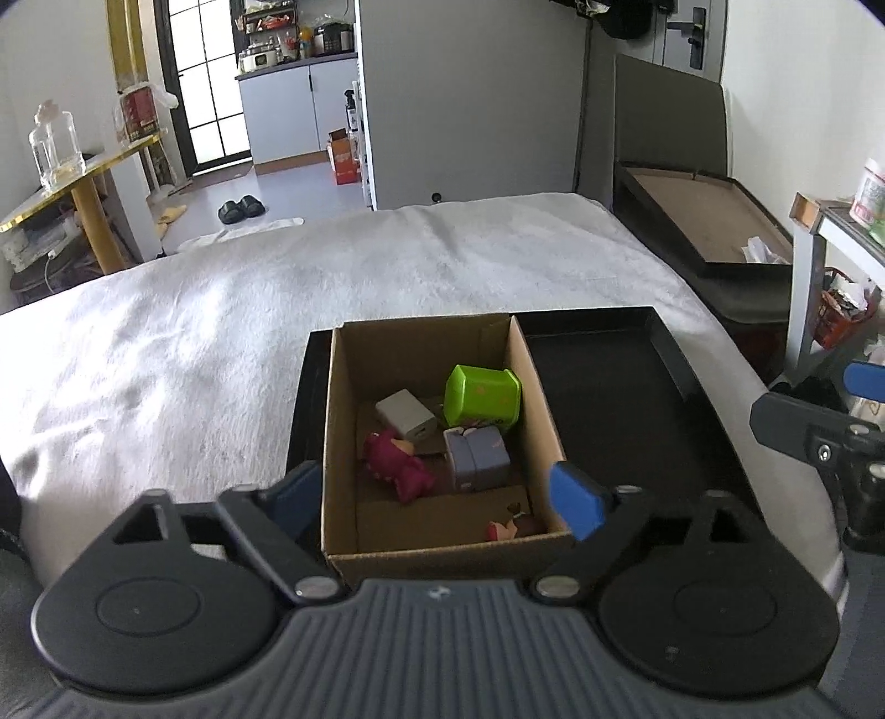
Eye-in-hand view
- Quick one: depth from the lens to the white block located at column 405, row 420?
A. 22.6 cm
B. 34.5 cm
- B
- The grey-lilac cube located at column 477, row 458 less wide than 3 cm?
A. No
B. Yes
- A
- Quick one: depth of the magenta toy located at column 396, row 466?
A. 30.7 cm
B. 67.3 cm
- A
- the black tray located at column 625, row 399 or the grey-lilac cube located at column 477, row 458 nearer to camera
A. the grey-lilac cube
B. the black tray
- A
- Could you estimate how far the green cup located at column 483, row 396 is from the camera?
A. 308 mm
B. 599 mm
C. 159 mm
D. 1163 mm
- A
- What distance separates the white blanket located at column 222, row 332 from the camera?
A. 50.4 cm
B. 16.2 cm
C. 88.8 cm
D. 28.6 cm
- A
